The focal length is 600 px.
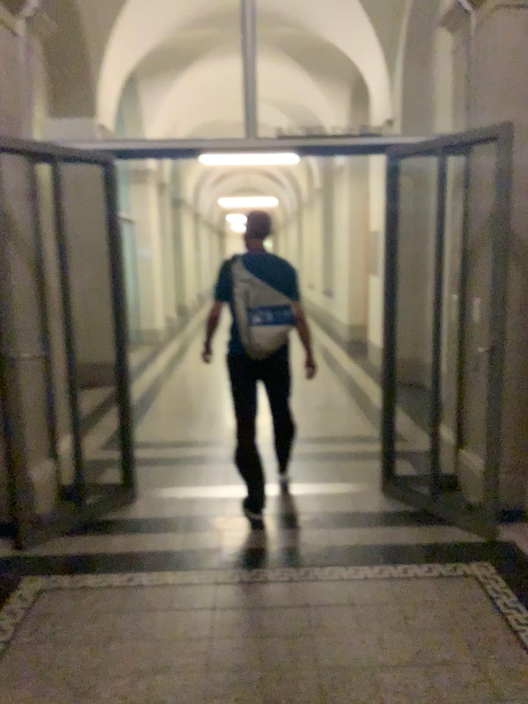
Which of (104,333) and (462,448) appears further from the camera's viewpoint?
(104,333)

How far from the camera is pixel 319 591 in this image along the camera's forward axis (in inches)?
106

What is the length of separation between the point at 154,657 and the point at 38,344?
1.96m

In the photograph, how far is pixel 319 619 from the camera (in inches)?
98.2

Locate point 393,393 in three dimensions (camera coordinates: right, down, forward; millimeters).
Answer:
(831, 312, 3807)

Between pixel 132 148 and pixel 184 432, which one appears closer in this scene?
pixel 132 148

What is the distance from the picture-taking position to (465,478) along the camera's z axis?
3461mm

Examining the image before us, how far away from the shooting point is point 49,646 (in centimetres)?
237

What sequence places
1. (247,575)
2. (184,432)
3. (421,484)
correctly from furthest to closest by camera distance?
(184,432) → (421,484) → (247,575)

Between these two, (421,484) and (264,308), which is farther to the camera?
(421,484)

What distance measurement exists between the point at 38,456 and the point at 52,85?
2.36 metres

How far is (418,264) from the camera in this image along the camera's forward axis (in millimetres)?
3695

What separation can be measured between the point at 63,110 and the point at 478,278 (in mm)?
2940

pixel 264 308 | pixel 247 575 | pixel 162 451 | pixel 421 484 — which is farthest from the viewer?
pixel 162 451

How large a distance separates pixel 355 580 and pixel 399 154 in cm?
233

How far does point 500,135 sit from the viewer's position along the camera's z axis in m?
3.13

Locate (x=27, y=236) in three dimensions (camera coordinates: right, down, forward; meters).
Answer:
(-1.26, -0.57, 3.19)

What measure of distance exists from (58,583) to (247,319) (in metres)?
1.67

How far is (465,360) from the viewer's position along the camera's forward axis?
3623 mm

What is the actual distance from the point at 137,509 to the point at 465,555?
187 centimetres

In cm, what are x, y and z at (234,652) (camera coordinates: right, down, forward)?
(-11, 119, 231)

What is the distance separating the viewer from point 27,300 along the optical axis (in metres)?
3.18

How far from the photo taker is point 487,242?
335 cm
